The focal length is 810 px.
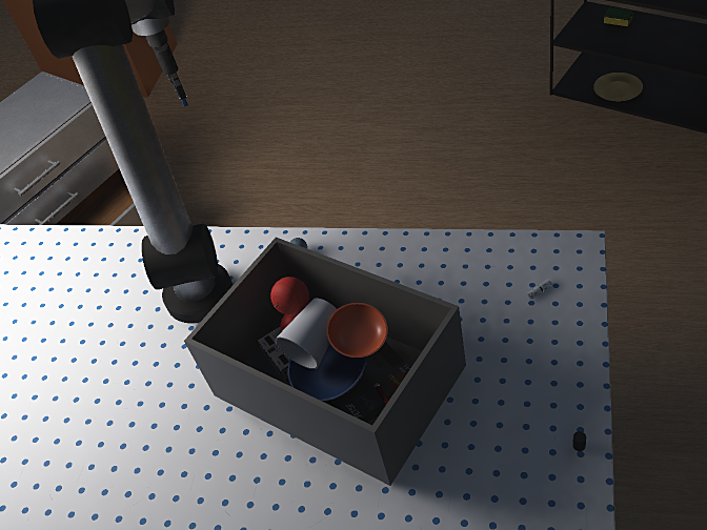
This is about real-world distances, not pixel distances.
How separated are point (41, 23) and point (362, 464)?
0.843 meters

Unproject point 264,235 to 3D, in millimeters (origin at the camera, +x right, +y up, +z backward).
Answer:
(-190, 64, -1736)

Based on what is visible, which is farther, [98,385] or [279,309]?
[98,385]

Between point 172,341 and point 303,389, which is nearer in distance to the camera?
point 303,389

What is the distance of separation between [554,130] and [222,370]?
179.3cm

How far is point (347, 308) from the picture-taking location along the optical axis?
1382mm

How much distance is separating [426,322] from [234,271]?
48.7cm

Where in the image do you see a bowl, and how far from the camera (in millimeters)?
(357,329), 1378 millimeters

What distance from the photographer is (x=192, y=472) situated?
1.380 m

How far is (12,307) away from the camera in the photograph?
172.2cm

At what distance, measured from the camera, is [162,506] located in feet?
4.423

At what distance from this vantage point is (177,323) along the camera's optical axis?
161.2cm

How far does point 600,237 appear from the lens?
1569 millimetres

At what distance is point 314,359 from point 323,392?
0.082 metres

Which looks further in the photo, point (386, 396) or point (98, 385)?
point (98, 385)

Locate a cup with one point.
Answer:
(307, 334)

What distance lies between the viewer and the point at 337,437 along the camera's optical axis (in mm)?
1276

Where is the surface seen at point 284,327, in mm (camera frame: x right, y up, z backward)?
(-122, -111, -1434)

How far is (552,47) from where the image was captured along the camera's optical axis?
8.993 feet
